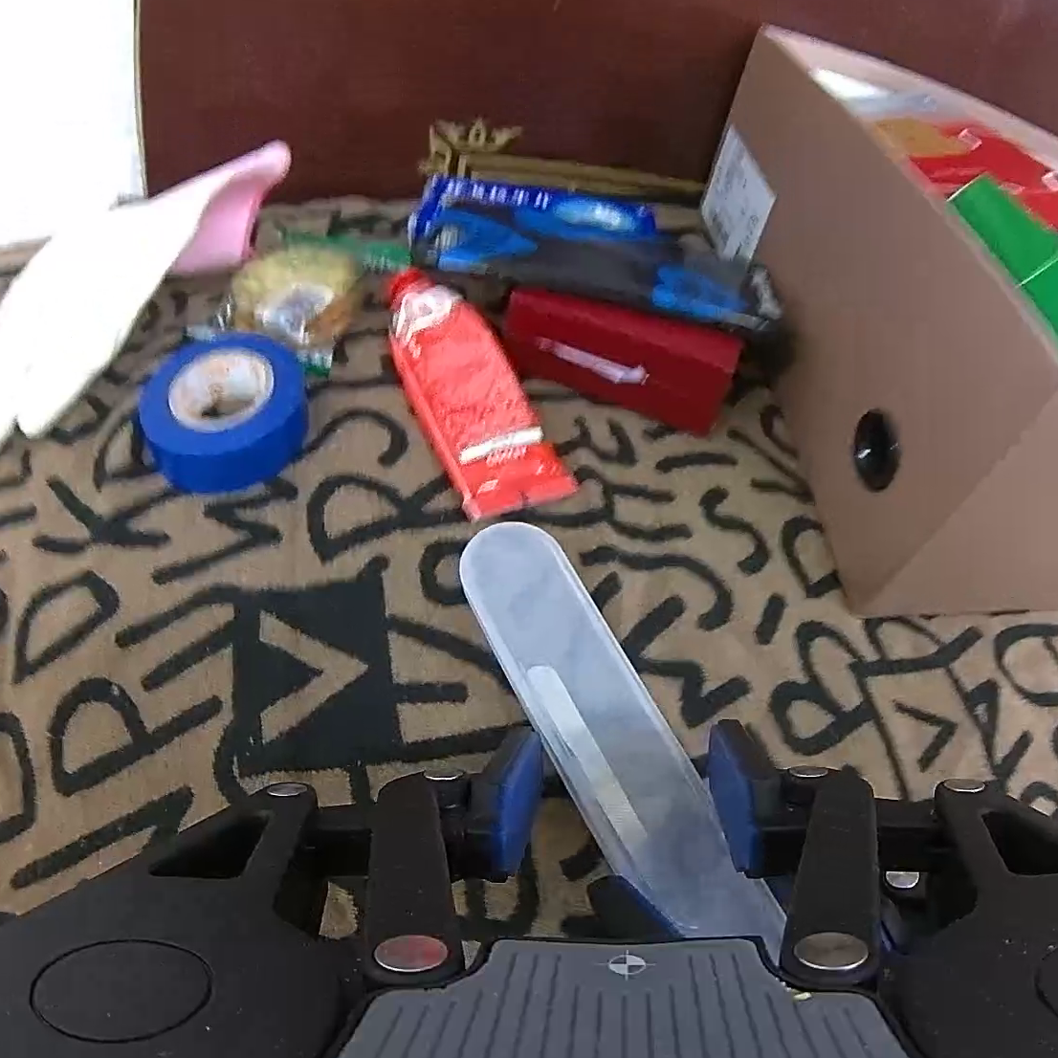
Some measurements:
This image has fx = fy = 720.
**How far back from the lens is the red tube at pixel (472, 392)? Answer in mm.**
It's about 229 mm away.

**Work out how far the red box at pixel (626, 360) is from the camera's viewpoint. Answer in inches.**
The depth is 9.5 in.

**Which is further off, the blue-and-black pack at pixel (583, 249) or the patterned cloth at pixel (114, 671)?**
The farther one is the blue-and-black pack.

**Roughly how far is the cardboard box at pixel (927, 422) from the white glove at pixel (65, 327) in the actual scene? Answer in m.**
0.287 m

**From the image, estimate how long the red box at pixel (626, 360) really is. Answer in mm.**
It's about 85 mm long.

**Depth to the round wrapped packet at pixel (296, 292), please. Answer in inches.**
Somewhere near 9.0 in.

